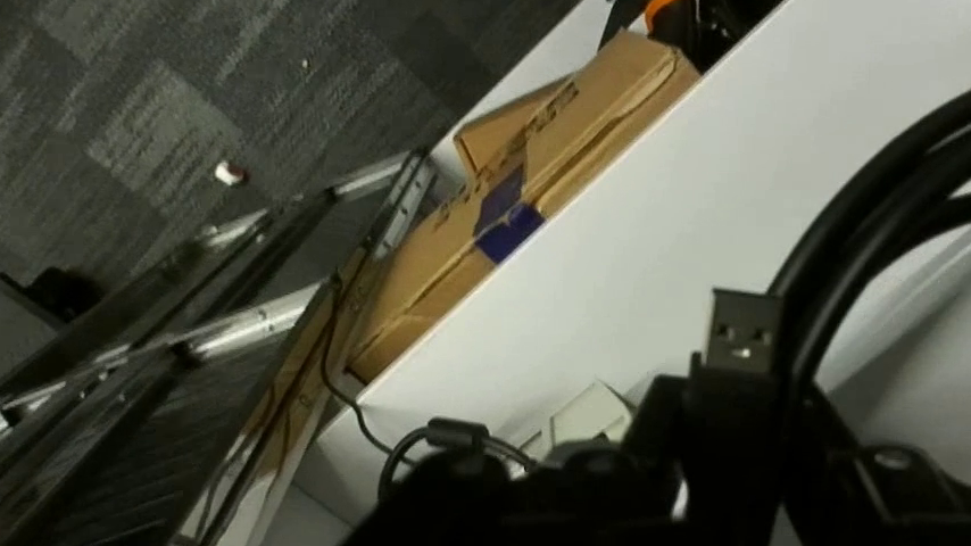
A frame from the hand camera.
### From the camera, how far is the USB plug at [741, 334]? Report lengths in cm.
15.7 centimeters

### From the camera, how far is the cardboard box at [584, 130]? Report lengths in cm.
58.1 centimeters

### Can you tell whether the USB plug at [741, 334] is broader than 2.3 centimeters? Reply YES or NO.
NO

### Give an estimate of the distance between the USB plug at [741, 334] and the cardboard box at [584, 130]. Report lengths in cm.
45.6 centimeters

